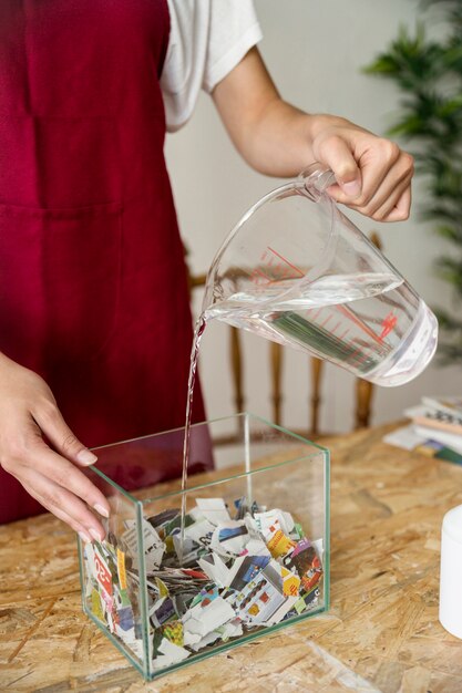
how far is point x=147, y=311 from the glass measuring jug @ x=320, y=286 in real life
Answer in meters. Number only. 0.367
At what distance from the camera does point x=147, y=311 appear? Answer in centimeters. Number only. 125.8
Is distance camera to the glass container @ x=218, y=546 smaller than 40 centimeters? no
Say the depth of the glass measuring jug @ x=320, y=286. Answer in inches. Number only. 36.5
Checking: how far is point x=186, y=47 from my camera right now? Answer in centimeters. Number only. 127.7
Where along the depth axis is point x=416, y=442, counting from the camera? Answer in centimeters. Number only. 136.7
